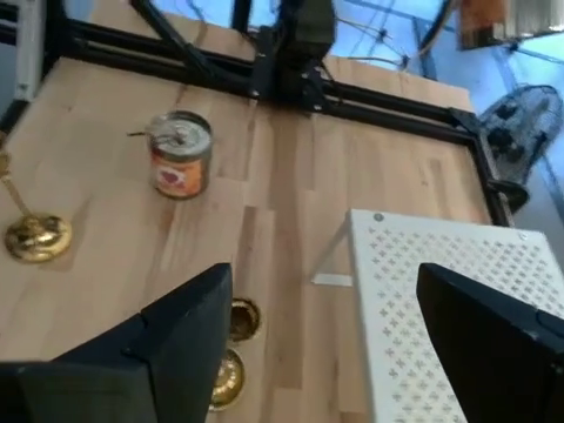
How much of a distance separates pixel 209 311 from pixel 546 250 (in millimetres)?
431

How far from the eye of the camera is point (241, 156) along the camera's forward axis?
1.896 ft

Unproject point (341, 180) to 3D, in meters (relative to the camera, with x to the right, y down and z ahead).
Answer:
(0.094, -0.049, 0.597)

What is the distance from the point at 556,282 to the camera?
37.2 cm

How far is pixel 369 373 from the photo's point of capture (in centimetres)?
28.6

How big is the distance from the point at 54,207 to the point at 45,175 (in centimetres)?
5.1

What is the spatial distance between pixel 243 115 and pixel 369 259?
37.6 centimetres

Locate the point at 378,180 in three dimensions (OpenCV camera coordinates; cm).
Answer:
(15.9, -5.1, 61.4)

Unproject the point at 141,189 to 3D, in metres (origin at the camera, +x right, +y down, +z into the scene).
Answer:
(-0.185, -0.029, 0.510)

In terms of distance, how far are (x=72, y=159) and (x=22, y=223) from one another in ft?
0.371

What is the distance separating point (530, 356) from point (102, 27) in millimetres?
745

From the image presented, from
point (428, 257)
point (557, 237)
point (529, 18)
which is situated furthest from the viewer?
point (557, 237)

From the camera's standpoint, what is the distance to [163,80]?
0.631 metres

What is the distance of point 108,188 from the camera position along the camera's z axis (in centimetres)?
50.0

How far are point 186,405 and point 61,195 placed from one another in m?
0.483

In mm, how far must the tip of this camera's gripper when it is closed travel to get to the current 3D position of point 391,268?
249

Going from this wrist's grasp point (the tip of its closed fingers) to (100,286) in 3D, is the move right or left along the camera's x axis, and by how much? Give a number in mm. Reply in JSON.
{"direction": "left", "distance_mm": 217}

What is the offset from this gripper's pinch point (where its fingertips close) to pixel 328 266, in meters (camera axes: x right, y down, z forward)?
(0.048, 0.054, 0.397)

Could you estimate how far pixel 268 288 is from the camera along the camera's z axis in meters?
0.472

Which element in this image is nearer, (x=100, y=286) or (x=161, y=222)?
(x=100, y=286)

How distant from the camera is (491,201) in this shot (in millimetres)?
630

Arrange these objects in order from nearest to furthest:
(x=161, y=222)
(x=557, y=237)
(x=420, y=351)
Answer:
(x=420, y=351) < (x=161, y=222) < (x=557, y=237)

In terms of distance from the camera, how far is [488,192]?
63.8 cm

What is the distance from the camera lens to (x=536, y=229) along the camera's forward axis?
1882 mm

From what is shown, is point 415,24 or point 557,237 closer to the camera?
point 557,237

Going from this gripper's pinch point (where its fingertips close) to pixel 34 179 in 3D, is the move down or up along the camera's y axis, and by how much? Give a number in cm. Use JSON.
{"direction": "up", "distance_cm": 5.9}
